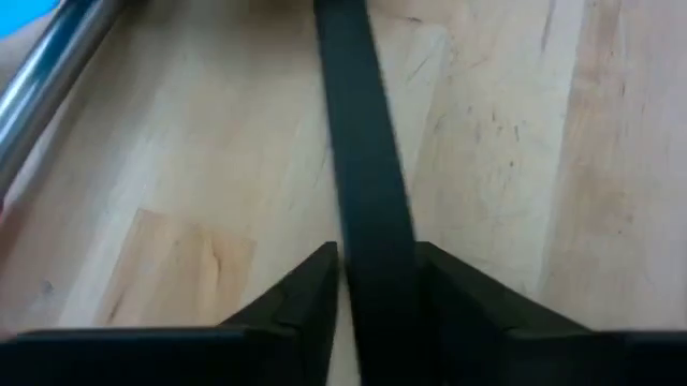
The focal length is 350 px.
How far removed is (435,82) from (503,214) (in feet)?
0.168

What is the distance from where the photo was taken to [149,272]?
11.2cm

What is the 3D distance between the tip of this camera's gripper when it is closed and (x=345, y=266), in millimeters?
11

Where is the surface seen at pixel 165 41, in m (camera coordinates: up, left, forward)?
(0.058, 0.067, 0.128)

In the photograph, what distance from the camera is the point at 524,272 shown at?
109 mm

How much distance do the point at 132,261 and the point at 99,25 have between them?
0.276ft

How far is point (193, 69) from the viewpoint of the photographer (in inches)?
4.95

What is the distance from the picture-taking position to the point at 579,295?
107 mm

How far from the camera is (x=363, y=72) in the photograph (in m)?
0.112

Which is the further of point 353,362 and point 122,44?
point 122,44

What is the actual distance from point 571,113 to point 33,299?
0.189 meters

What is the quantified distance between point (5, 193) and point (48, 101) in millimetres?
33

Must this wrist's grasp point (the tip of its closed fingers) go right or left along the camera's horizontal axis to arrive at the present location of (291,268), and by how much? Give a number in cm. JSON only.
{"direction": "left", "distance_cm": 2.8}

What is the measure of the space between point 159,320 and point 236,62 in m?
0.091

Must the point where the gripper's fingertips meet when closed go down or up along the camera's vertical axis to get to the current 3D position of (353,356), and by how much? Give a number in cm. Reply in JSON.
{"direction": "down", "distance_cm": 3.0}

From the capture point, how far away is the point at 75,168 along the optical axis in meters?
0.120

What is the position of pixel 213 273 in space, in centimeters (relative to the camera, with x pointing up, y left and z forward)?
(-2.5, 4.3, 11.2)

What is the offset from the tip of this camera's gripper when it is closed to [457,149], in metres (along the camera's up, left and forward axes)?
(0.035, -0.027, 0.007)

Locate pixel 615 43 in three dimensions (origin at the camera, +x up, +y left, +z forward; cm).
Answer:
(5.4, -9.6, 12.2)

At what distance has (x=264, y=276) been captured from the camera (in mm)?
111

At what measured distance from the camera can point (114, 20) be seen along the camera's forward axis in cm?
12.7

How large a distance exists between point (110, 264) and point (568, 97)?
165 millimetres

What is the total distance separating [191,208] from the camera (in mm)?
116
